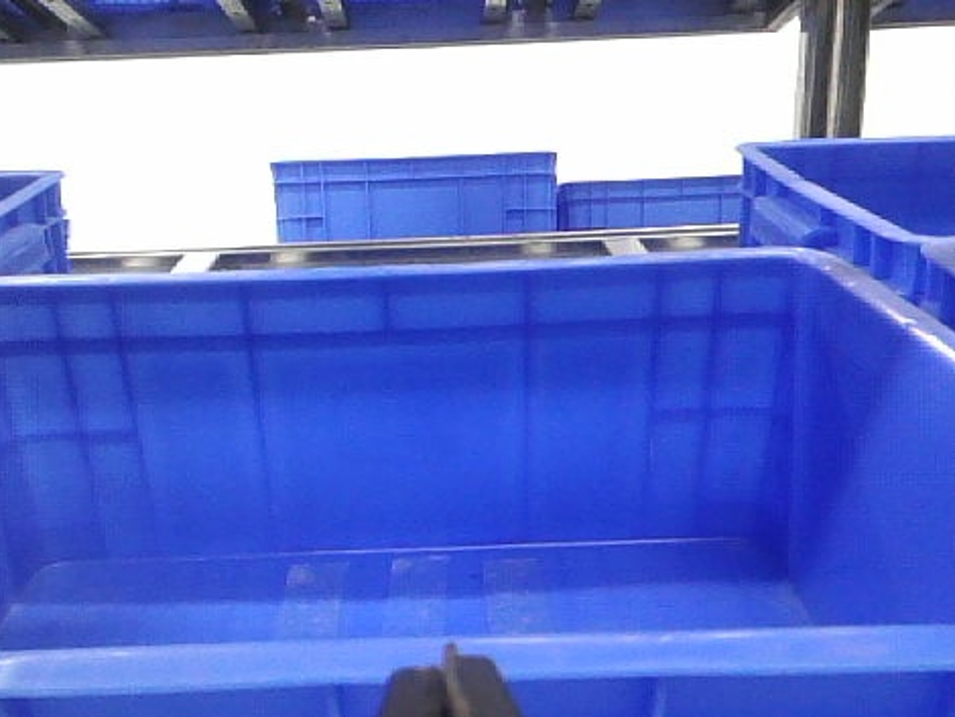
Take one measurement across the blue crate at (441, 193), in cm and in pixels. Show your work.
Real size ≈ 42.5 cm
Edges: (278, 202), (556, 192)
Size in pixels = √((556 - 278)² + (202 - 192)²) = 278 px
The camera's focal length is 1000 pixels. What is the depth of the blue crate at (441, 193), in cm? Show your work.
Distance = focal length × real size / size in pixels = 1000 × 42.5 / 278 = 152.9 cm
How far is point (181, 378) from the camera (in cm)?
50.8
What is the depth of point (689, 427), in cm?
52.2
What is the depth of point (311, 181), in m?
1.531
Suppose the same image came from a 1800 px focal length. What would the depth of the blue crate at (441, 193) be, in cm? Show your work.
Distance = focal length × real size / size in pixels = 1800 × 42.5 / 278 = 275.2 cm
